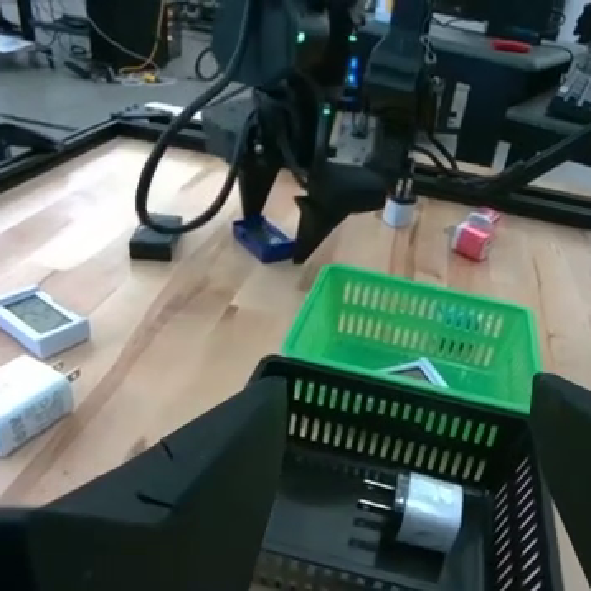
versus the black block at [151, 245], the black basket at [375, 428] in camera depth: closer
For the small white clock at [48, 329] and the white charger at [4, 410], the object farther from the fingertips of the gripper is the small white clock.
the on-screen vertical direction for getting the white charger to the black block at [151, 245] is up
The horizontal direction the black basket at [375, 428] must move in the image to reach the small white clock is left.
